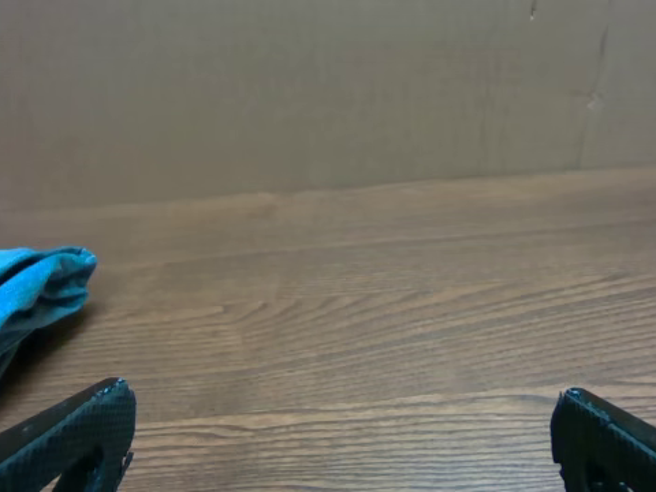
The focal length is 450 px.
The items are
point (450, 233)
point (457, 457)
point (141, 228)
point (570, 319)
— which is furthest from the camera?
point (141, 228)

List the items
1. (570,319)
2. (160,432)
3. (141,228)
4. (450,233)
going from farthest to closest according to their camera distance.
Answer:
1. (141,228)
2. (450,233)
3. (570,319)
4. (160,432)

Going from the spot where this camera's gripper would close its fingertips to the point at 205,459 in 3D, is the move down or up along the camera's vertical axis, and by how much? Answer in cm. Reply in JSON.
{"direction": "down", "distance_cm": 9.7}

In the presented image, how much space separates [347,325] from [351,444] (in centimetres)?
11.2

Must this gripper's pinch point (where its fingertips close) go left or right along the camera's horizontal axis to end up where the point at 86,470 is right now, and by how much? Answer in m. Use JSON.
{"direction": "left", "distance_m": 0.048}

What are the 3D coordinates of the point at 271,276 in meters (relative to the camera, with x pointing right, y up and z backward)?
(-0.056, -0.030, -0.443)

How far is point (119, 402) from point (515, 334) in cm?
32.2

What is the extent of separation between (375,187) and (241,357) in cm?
33.9

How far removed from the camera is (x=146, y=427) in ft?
0.980

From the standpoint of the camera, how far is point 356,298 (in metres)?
0.402

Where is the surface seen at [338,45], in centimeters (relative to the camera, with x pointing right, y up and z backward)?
(1.3, 24.3, -53.7)

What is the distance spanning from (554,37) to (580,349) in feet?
1.349

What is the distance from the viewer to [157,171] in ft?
1.996

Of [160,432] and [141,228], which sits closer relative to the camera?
[160,432]

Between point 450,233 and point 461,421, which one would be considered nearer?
point 461,421

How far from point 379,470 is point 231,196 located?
441 millimetres

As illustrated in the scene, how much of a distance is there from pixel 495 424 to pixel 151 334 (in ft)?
0.915

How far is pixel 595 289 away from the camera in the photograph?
1.273 ft

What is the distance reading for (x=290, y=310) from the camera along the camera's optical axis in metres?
0.393

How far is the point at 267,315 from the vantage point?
390 mm

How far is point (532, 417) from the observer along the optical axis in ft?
0.919

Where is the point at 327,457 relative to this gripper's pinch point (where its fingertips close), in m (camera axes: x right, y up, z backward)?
(-0.003, -0.094, -0.174)

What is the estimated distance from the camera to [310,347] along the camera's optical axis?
352mm

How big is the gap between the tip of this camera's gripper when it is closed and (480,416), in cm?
22.6

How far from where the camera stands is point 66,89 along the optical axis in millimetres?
552

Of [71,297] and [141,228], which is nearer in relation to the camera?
[71,297]

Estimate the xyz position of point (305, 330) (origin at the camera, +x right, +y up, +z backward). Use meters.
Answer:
(-0.018, -0.070, -0.370)
